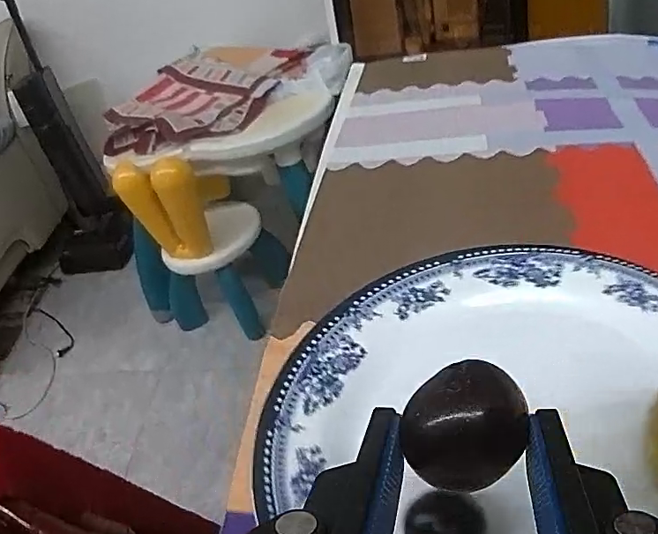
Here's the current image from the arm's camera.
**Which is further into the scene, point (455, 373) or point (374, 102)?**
point (374, 102)

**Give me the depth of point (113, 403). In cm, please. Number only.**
128.3

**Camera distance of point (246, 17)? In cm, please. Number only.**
146.7

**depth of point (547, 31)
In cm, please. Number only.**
106.7

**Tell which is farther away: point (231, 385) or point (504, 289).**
point (231, 385)

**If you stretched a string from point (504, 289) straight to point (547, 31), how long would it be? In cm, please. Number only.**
105.2

